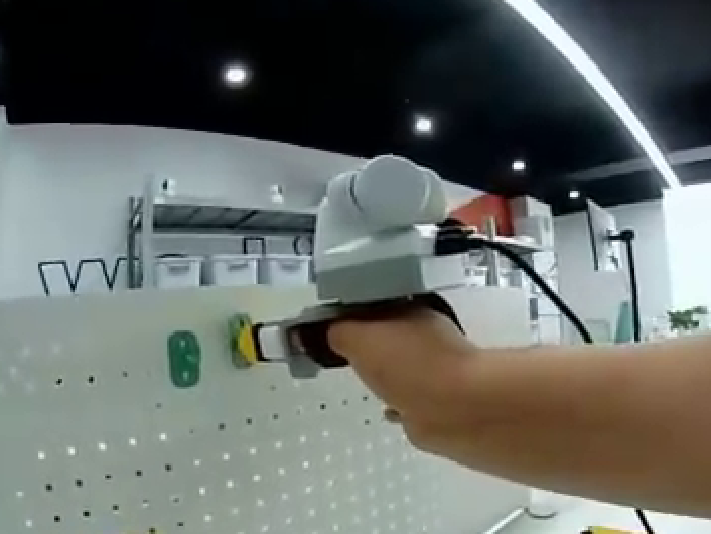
How far is the spot at (154, 210) from me, looking through this camera? Measure in centimeters.
The camera sees the spot at (154, 210) at a depth of 212 cm.
How far is the spot at (707, 315) from me, looking through this camera? Measure in centimeters.
The camera sees the spot at (707, 315) at a depth of 291 cm.
How far is the spot at (554, 138) from me, looking through this camera? Measure in centimeters.
The camera sees the spot at (554, 138) at a depth of 414 cm.
How far is the spot at (681, 97) from me, looking through this camera? Measure in centimeters.
The camera sees the spot at (681, 97) at a depth of 292 cm.
